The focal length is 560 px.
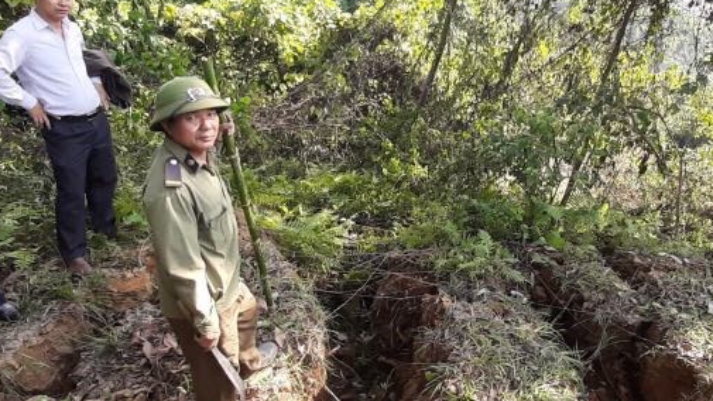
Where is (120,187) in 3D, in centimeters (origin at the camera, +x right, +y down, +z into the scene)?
(-208, -10, 531)

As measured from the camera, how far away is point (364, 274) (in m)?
4.75

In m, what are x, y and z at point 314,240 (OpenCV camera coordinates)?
(-0.33, 0.36, 4.81)

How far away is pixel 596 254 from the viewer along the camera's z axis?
4605 mm

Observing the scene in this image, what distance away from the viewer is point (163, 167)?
2.44m

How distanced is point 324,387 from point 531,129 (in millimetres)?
3265

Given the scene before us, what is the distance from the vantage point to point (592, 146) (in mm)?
5294

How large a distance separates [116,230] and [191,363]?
90.6 inches

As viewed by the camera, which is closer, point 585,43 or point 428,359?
point 428,359

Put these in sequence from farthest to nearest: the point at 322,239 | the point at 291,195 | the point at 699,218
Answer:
the point at 699,218
the point at 291,195
the point at 322,239

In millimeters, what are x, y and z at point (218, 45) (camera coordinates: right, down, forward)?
(-1954, -2223, 8597)

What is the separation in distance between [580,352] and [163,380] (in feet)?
9.02

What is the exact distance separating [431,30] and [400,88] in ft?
3.20

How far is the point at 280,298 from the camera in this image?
12.9 feet

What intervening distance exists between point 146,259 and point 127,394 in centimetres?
132

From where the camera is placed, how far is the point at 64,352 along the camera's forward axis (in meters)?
3.61

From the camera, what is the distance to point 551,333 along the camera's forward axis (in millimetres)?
3791

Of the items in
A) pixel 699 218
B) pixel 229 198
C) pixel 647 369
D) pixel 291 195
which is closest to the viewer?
pixel 229 198

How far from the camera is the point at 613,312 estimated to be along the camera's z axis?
388cm

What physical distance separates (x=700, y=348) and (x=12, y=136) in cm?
609

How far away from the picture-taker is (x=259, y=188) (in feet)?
19.2

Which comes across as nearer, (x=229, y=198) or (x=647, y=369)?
(x=229, y=198)

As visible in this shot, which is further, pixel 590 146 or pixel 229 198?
pixel 590 146
